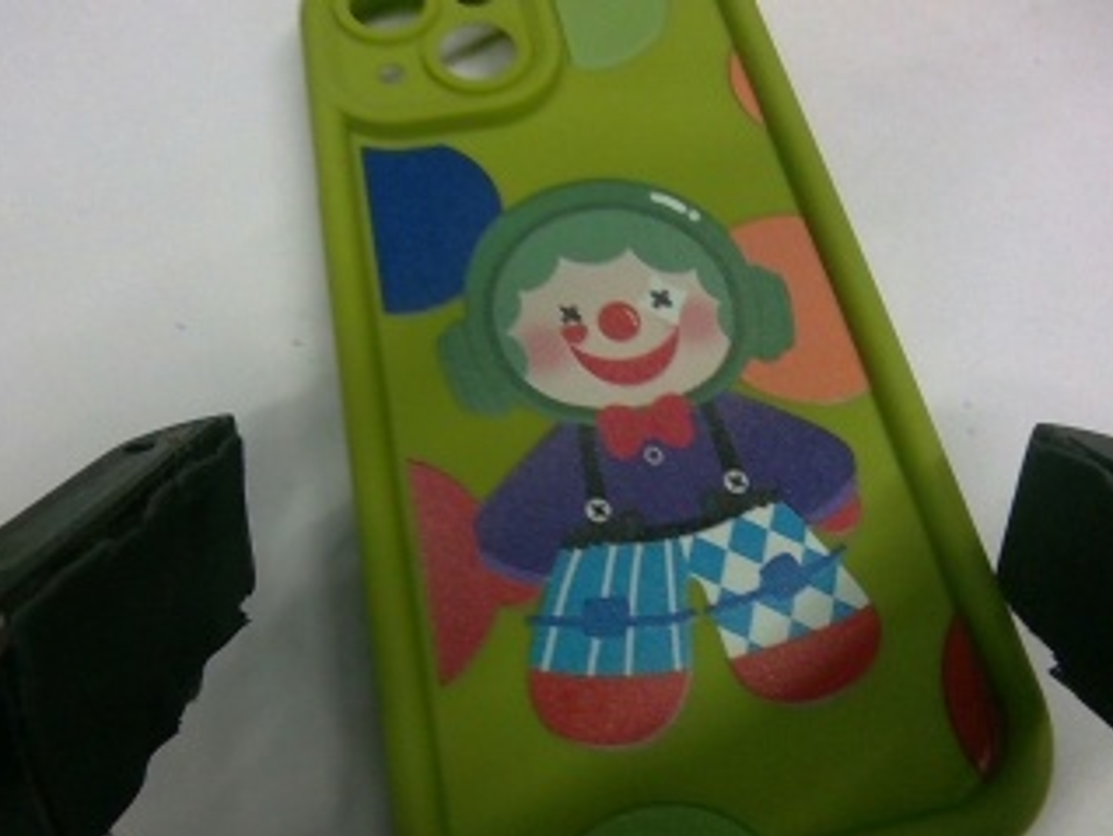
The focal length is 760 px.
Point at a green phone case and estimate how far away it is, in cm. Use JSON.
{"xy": [698, 648], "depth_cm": 9.0}
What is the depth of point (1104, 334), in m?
0.118
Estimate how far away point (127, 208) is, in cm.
12.3
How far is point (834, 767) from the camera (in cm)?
8.6
